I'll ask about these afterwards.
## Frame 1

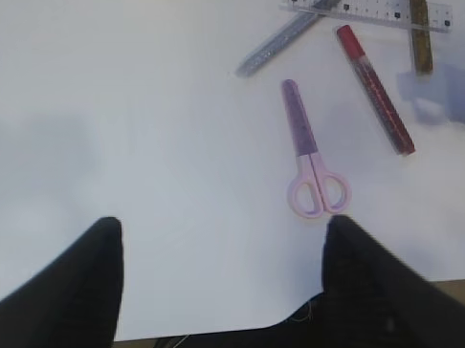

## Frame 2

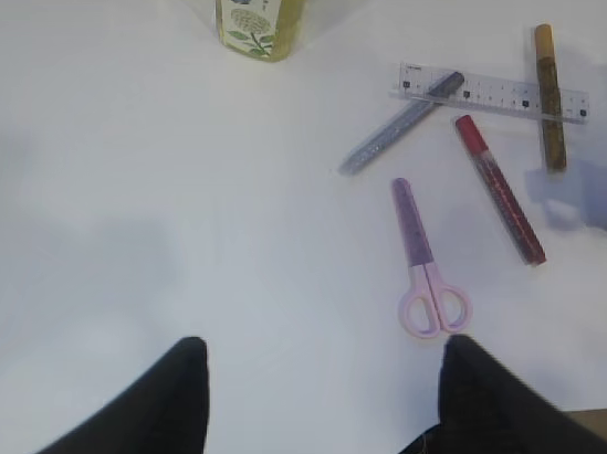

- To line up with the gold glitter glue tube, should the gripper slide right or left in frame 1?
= right
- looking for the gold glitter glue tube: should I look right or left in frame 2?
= right
